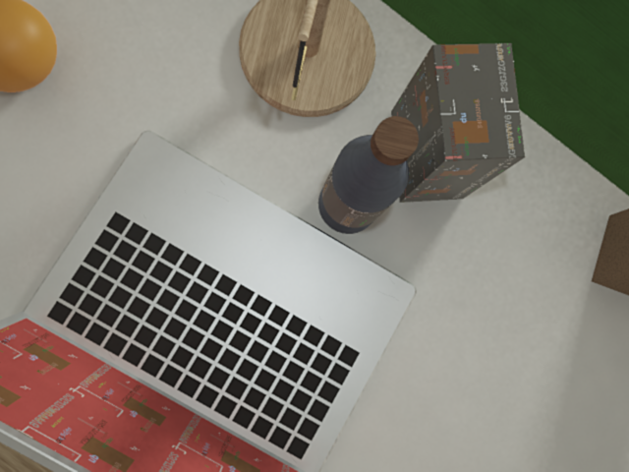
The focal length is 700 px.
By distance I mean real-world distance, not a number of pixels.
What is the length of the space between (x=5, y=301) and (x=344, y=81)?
37.9 centimetres

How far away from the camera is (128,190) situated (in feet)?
2.19

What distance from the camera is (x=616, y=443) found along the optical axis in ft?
2.25

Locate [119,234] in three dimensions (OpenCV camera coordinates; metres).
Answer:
(-0.180, -0.001, 0.661)

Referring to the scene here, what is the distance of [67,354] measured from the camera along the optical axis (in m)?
0.61

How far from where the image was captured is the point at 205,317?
656mm

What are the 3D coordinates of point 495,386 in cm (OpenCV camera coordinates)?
(17.8, 14.8, 68.4)

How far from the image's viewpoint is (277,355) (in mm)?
657

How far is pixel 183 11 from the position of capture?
28.01 inches

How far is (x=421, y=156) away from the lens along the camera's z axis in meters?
0.61

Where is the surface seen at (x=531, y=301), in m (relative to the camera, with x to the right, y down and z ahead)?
(0.219, 0.066, 0.701)

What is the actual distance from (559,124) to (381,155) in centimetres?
83.3

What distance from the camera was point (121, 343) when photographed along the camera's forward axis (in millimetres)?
645

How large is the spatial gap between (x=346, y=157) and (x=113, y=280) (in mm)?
256

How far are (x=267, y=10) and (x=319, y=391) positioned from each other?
37.7cm

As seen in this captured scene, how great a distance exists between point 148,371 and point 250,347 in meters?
0.09

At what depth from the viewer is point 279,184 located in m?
0.69
